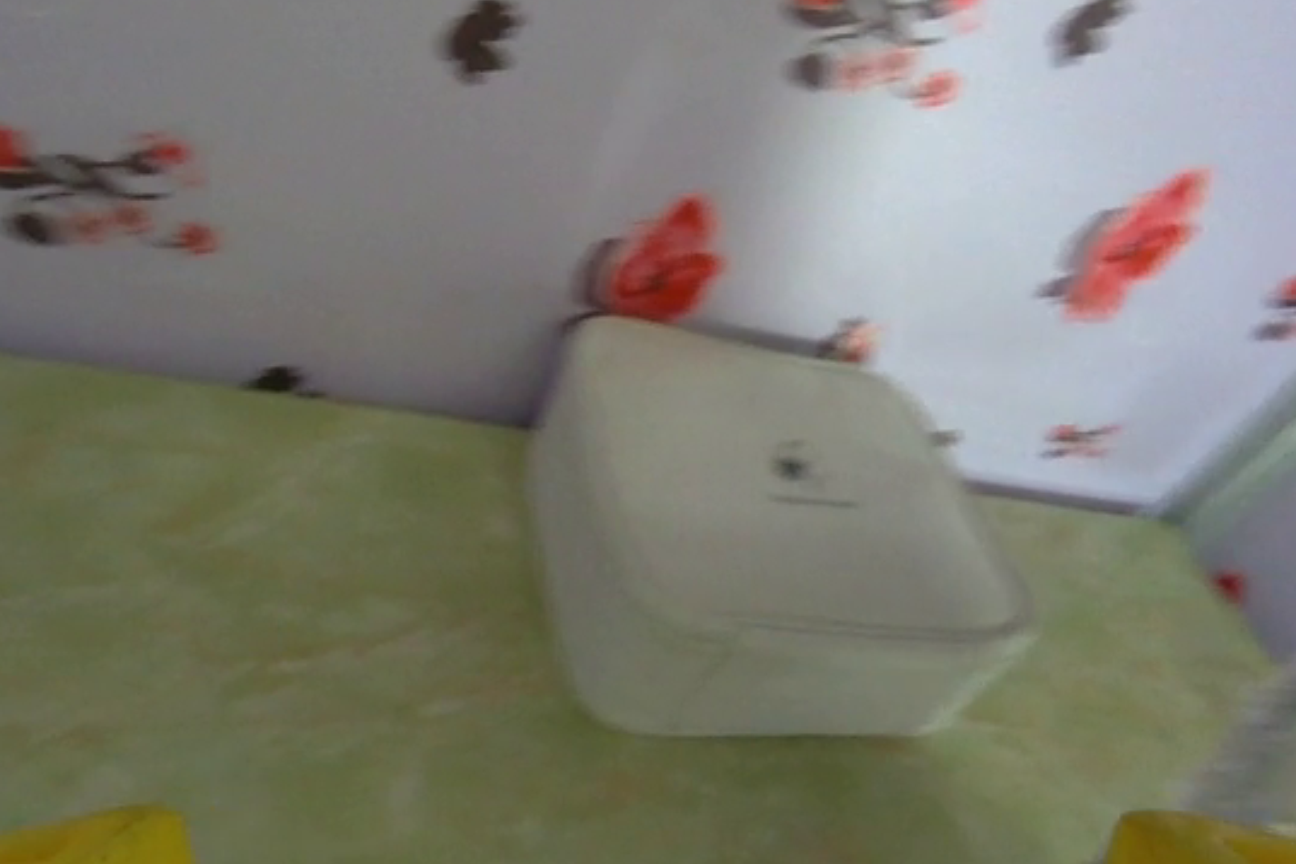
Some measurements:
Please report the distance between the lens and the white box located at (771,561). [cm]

47.1 centimeters

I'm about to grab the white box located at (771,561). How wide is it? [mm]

266 millimeters

